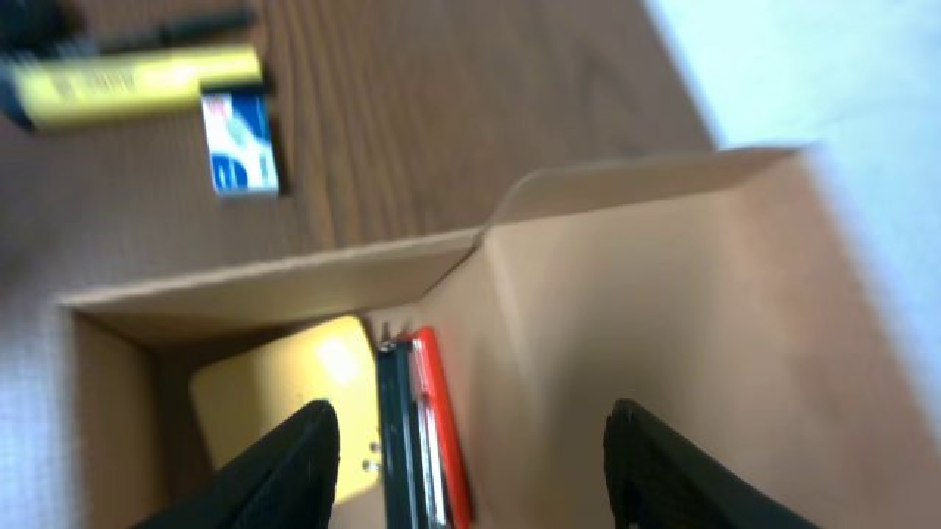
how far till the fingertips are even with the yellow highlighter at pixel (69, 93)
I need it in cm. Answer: about 16.5 cm
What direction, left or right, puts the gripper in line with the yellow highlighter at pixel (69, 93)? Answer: left
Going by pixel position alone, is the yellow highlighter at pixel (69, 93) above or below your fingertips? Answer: above
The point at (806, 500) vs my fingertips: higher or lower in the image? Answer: lower
